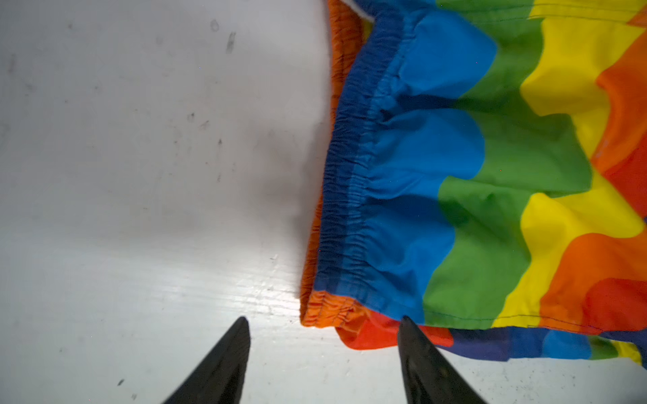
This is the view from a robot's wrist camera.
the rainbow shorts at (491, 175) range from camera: 14.2 cm.
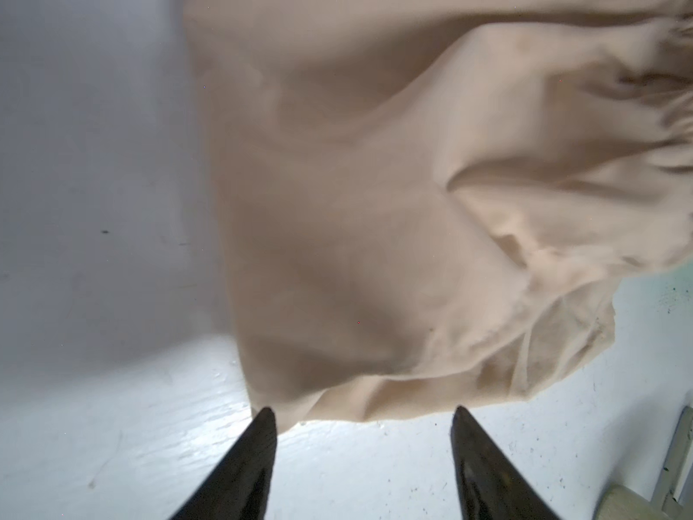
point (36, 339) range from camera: 10.3 cm.
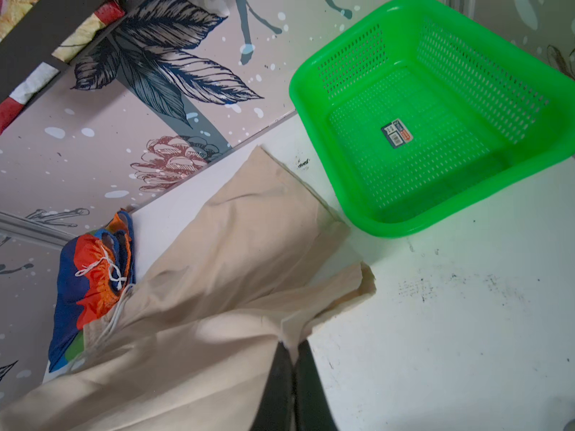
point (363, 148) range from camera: 43.6 cm.
